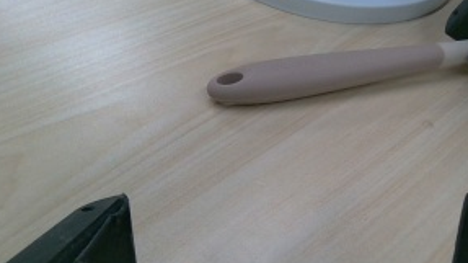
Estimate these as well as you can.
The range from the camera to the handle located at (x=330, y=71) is 18 cm.
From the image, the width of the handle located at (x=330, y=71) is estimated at 2 cm.
